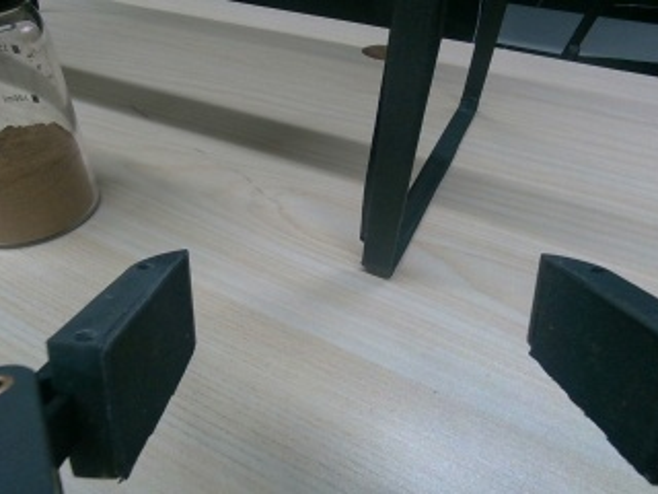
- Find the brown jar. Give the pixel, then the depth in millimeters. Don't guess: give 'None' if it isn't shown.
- (5, 132), 98mm
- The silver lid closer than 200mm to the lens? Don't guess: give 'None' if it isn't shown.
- None
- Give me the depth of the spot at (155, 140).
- ~162mm.
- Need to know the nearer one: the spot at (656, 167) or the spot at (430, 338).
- The spot at (430, 338).
